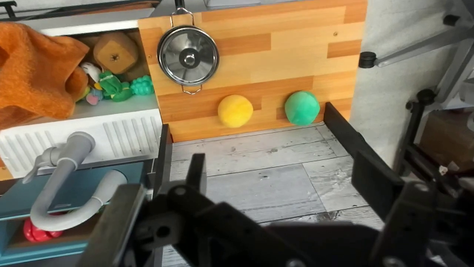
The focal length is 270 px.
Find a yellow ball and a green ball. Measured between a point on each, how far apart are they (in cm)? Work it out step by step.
Yellow ball: at (236, 108), depth ≈ 51.3 cm
Green ball: at (301, 105), depth ≈ 49.8 cm
Difference in the image plane ≈ 12.1 cm
Depth difference = 51.3 - 49.8 = 1.5 cm
Straight-line distance = sqrt(difference in the image plane^2 + depth difference^2) = sqrt(12.1^2 + 1.5^2) = 12.2 cm
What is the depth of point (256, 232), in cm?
8.2
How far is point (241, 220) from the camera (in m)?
0.09
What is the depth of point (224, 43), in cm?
47.3
